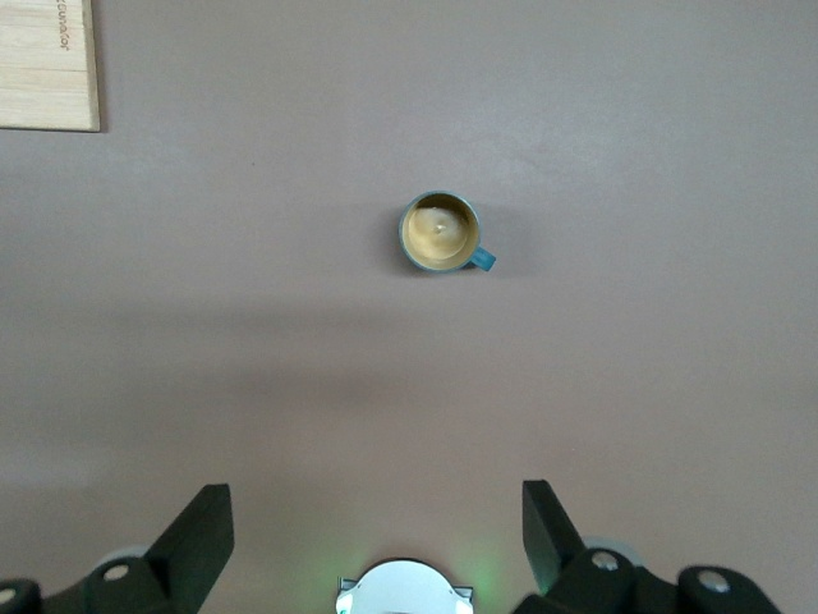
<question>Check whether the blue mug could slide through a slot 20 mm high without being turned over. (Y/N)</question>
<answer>N.</answer>
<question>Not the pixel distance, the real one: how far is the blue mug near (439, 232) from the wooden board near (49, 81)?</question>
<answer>Around 479 mm.</answer>
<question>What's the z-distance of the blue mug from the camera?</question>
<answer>Around 591 mm.</answer>
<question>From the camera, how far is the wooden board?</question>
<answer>Around 560 mm.</answer>
